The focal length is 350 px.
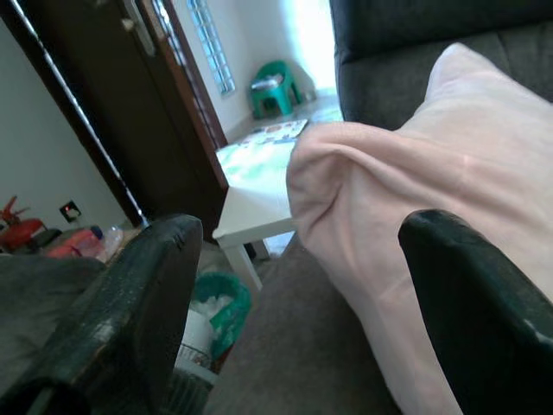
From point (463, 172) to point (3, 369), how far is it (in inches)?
26.48

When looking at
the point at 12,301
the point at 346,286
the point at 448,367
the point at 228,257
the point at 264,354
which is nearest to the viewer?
the point at 448,367

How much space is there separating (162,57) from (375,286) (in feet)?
3.447

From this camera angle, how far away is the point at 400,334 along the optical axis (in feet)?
0.717

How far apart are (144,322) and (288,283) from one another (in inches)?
14.88

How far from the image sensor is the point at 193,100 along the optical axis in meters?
1.131

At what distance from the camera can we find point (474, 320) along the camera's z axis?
0.227 feet

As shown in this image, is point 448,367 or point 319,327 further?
point 319,327

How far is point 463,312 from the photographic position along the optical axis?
0.073 m

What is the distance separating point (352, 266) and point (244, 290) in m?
0.718

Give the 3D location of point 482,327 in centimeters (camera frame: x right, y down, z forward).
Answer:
(3.9, 2.4, 6.7)

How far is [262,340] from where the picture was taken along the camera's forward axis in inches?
14.47

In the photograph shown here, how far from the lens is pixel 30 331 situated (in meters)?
0.554

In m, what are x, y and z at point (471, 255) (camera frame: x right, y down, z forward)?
(0.040, 0.011, 0.072)

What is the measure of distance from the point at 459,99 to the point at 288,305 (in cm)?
27.1

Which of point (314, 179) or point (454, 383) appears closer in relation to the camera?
point (454, 383)

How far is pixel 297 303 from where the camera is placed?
1.286 feet

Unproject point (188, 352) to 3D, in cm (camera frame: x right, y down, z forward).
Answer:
(-15.1, 24.9, 58.2)

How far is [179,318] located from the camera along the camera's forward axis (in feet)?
0.277

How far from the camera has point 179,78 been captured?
108.6cm

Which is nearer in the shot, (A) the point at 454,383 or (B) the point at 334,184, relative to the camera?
(A) the point at 454,383

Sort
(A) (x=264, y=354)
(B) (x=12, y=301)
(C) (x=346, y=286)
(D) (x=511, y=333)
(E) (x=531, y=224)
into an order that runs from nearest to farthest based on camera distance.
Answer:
(D) (x=511, y=333), (E) (x=531, y=224), (C) (x=346, y=286), (A) (x=264, y=354), (B) (x=12, y=301)
